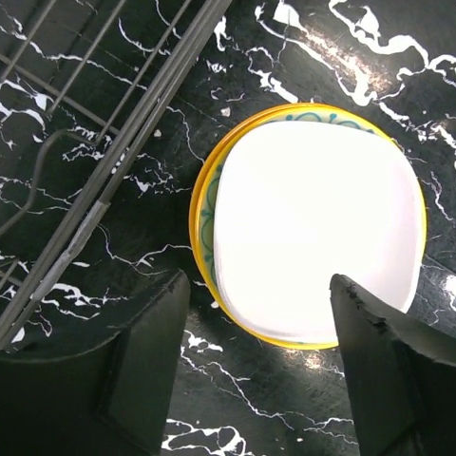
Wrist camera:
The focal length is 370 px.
### What's the approach distance from the fingertips to the dish rack at pixel (91, 203)? Answer in mm. No need to be exact.
approximately 91 millimeters

### Left of the end effector or right of it, where's the dish rack at pixel (91, 203)?
left

### Is the gripper to the left of the white bowl at pixel (319, 201) in the image?
yes

### Determine if the end effector, advanced 81 millimeters along its pointing direction, would still be short of the white bowl at pixel (319, 201).
no

